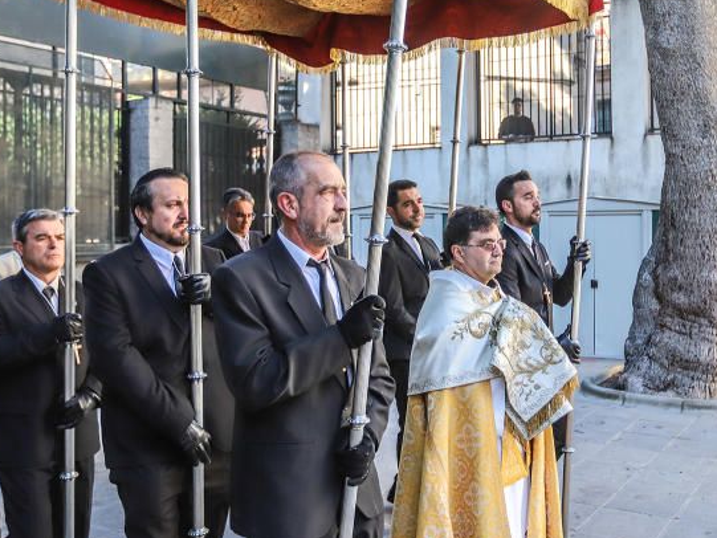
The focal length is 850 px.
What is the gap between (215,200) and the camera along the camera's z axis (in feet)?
41.9

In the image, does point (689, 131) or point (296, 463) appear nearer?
point (296, 463)

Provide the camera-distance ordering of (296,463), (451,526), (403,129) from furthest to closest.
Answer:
(403,129) → (451,526) → (296,463)

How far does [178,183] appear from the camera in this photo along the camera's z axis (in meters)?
3.33

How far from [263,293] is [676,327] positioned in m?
6.68

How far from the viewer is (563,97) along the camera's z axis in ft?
44.0

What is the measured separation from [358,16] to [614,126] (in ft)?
25.8

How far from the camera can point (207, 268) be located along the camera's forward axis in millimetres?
4063

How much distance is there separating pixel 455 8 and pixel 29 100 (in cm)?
675

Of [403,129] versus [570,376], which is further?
[403,129]

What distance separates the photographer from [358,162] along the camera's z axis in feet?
48.5

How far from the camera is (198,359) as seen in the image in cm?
317

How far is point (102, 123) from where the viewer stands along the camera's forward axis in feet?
36.7

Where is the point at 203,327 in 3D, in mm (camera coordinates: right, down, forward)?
(-604, 230, 3453)

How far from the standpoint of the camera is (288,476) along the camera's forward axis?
2.53 metres

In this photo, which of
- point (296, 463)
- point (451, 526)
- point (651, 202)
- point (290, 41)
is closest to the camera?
point (296, 463)

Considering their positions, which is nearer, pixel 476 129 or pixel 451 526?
pixel 451 526

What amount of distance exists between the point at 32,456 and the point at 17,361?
1.27ft

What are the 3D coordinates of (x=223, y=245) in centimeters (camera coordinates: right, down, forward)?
(-86, -15, 558)

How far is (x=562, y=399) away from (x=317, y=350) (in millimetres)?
1285

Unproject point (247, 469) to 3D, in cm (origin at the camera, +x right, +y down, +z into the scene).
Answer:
(-32, 59, 259)

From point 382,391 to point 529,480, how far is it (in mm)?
933

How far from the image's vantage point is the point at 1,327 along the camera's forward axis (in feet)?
12.2
